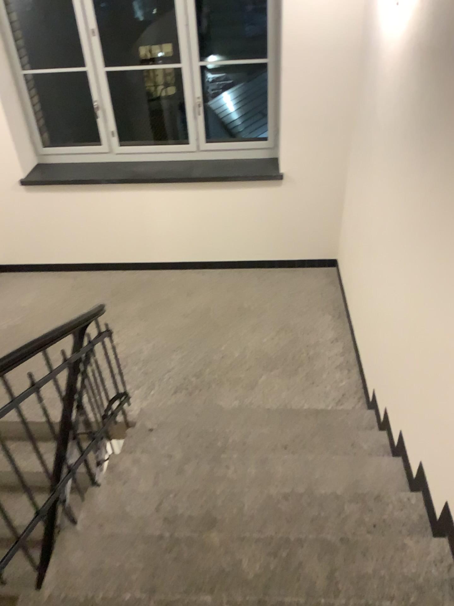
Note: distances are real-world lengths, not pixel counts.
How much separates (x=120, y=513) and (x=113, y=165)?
10.8 feet

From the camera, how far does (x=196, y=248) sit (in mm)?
4918

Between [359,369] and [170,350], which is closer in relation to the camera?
[359,369]

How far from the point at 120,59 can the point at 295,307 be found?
104 inches

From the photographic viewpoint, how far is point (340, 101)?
13.1 ft

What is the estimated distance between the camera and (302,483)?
2434mm

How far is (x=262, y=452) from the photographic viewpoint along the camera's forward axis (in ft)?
8.90

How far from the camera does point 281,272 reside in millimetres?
4828

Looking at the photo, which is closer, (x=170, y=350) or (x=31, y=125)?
(x=170, y=350)

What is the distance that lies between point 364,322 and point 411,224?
48.6 inches

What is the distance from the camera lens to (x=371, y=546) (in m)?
1.96

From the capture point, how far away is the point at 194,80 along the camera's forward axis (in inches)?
168

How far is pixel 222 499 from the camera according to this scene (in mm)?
2320

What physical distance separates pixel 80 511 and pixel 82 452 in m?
0.41

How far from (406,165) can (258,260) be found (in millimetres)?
2522

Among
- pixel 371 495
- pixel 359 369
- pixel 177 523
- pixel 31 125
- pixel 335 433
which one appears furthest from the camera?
pixel 31 125

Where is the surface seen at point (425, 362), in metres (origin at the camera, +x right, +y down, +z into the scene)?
(0.92, 0.30, 2.29)

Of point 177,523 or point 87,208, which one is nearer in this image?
point 177,523

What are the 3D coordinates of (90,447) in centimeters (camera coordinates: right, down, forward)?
(-77, 85, 282)

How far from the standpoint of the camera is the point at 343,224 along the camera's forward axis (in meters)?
4.48

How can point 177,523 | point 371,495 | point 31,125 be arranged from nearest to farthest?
1. point 177,523
2. point 371,495
3. point 31,125

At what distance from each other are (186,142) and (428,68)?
2713 mm

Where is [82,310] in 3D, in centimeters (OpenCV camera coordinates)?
(-130, 12, 452)
